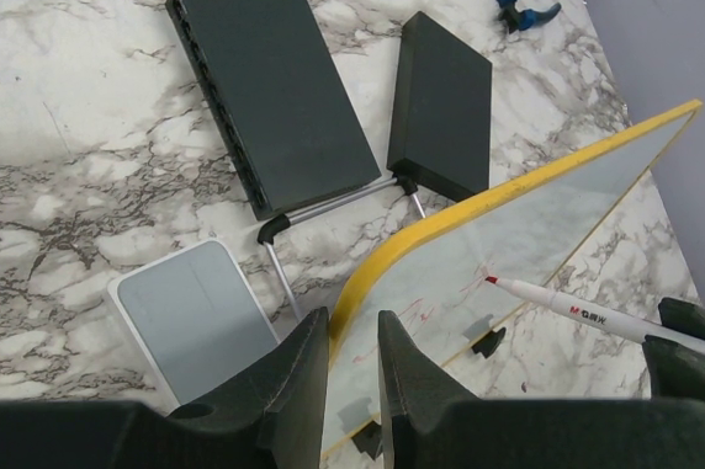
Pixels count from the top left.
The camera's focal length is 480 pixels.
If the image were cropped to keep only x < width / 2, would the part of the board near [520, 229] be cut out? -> yes
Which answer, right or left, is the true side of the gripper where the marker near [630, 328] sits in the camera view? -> right
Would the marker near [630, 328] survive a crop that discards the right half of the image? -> no
